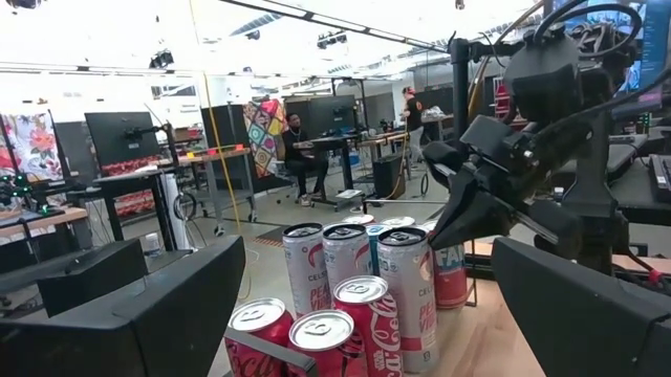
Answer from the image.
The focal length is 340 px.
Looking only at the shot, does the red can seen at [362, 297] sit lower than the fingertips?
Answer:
yes
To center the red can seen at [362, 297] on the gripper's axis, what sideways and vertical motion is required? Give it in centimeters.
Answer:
1.1 cm right, 14.7 cm down
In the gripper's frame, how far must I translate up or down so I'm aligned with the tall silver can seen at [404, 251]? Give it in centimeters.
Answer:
12.8 cm down
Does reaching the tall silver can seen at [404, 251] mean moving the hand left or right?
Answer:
right
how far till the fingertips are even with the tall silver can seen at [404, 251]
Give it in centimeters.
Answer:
22.1 cm
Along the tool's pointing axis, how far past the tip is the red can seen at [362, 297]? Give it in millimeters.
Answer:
169 mm
